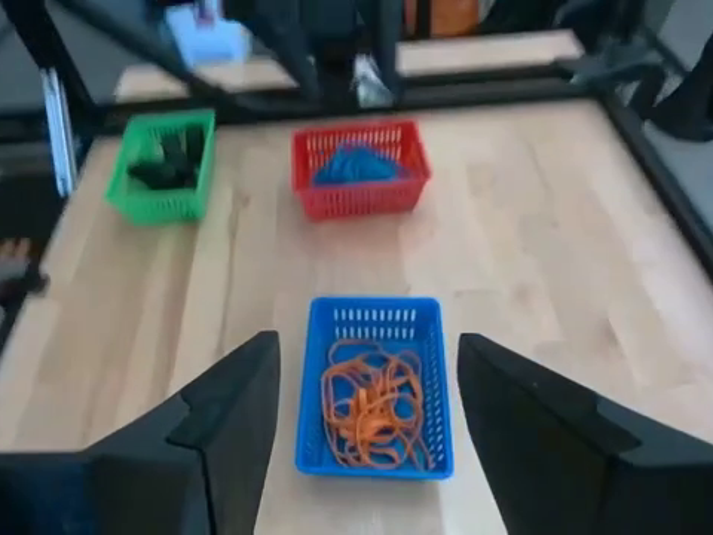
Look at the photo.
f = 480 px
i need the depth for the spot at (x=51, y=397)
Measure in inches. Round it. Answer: 17 in
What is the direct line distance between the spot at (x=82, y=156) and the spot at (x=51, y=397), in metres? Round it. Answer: 0.37 m
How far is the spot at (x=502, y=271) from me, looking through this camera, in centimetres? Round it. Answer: 52 cm
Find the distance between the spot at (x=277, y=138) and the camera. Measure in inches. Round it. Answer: 26 in
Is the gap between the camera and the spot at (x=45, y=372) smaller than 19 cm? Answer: no
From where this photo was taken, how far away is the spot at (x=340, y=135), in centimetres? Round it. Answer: 59 cm
